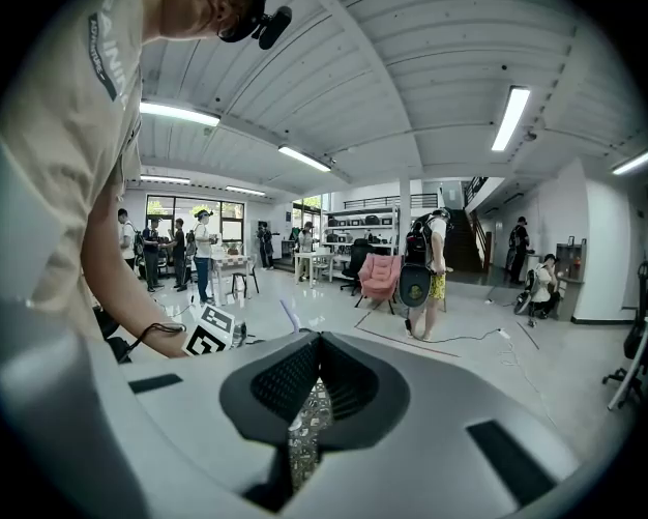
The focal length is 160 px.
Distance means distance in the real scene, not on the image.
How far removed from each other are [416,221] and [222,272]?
111.80 inches

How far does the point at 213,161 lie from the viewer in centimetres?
269.6

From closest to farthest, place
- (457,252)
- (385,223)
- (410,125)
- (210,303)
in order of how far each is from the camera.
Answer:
(410,125), (210,303), (385,223), (457,252)

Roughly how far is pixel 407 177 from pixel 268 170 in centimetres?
337.3

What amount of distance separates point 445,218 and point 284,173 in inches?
148.25

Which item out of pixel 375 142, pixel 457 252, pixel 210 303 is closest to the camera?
pixel 375 142

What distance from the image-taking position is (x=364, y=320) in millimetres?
2075

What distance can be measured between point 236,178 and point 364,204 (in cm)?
443.5

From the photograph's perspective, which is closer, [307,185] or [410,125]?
[410,125]

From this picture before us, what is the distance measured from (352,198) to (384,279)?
3960 millimetres

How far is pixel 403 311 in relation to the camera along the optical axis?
2.275 meters

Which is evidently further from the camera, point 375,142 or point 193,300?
point 193,300

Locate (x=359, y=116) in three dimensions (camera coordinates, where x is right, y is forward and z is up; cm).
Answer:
(50.3, 170.9, 201.0)

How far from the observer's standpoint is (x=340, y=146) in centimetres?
254.0

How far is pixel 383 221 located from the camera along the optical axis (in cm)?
327.9

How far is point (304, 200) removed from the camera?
5.149 metres

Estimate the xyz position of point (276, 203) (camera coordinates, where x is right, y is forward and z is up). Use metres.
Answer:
(-1.633, 5.119, 1.938)

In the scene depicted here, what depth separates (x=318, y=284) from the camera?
145.92 inches

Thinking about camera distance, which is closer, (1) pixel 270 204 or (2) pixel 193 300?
(2) pixel 193 300

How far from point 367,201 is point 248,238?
4624mm

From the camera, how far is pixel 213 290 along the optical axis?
264.9cm

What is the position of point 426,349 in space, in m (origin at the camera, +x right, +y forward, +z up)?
(1.102, 1.365, -0.969)

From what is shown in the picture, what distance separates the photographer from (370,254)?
2841mm
